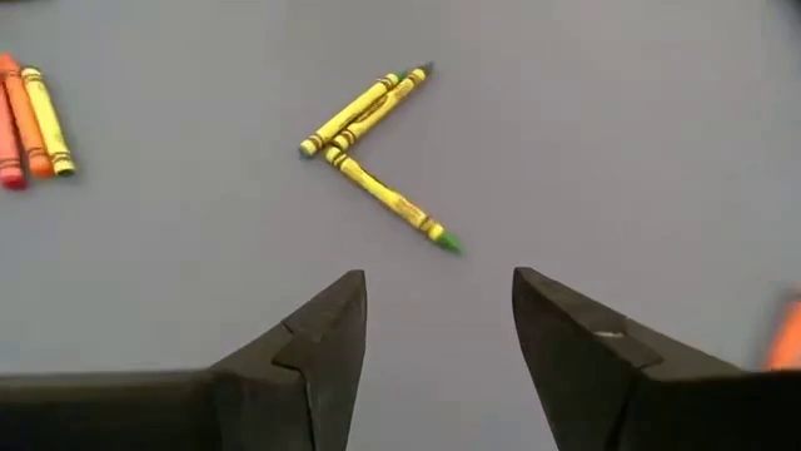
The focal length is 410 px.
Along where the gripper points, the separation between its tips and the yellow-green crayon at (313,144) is 13.1 centimeters.
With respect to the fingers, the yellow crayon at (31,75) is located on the left.
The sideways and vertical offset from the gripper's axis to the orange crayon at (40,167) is 19.2 centimeters to the left and 1.1 centimeters up.
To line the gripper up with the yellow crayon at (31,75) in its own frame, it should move 21.7 centimeters to the left and 5.3 centimeters up.
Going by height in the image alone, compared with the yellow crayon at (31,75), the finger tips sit lower.
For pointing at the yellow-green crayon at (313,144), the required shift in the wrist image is up.
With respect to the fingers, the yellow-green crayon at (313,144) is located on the left.
